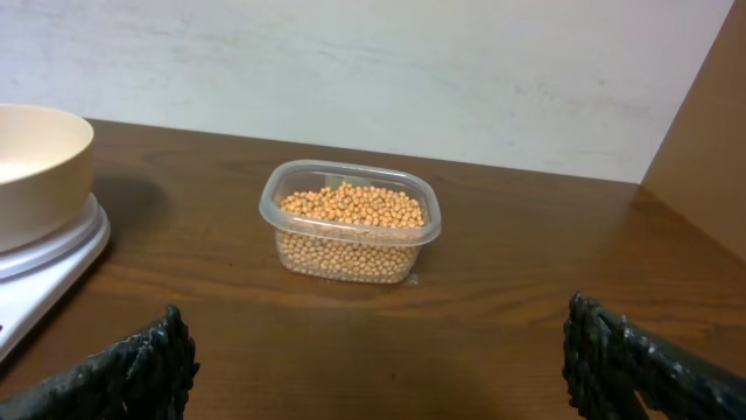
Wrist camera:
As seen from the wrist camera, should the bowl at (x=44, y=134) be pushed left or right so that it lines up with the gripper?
right

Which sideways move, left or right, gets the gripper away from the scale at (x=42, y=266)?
right

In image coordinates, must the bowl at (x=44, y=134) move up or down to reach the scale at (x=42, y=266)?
down

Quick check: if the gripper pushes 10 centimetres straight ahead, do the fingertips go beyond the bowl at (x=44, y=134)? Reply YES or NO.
NO

